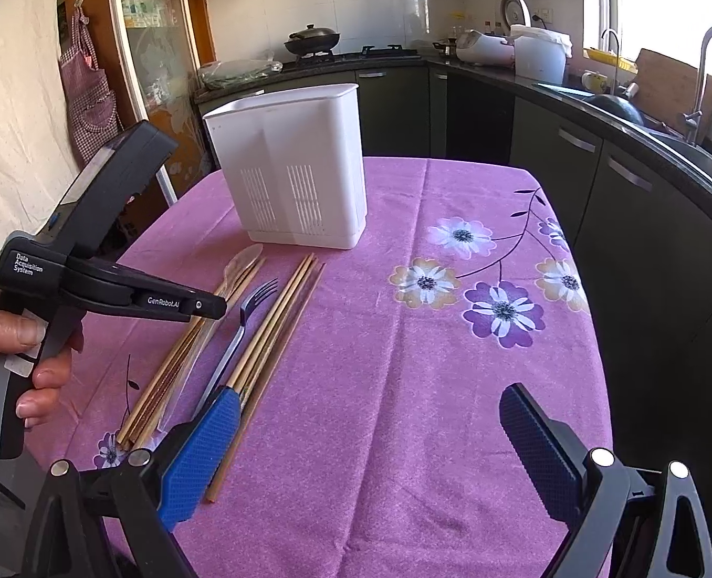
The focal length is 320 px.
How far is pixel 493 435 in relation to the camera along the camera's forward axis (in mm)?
179

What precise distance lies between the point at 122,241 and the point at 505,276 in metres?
2.50

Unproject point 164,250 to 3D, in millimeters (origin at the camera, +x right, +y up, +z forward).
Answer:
(-265, 56, 390)

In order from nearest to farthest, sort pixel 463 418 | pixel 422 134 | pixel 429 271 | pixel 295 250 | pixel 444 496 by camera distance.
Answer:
pixel 444 496 < pixel 463 418 < pixel 429 271 < pixel 295 250 < pixel 422 134

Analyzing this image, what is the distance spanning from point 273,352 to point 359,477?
0.390 feet

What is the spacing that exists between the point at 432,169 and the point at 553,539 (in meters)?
0.47

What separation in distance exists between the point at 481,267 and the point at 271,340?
202mm

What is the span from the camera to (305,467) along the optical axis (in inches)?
7.07

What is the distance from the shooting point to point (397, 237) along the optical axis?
0.34 m

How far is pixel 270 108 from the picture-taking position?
0.766ft

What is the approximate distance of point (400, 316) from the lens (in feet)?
0.85

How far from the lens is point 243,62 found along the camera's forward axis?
4.681 ft

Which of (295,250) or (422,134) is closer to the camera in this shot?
(295,250)

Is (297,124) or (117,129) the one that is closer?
(297,124)

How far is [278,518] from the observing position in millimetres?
156

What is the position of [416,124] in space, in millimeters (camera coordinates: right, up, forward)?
(345, 963, 1688)

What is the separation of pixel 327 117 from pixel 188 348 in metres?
0.23

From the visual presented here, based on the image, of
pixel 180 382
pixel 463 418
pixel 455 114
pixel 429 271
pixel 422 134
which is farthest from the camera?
pixel 422 134

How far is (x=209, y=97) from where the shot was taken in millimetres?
1415

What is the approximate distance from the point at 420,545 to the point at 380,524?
0.03 meters

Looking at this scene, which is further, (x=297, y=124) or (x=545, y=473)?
(x=297, y=124)

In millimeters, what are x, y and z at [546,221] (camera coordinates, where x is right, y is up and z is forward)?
(229, 84, 337)

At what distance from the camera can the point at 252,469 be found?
0.591 feet
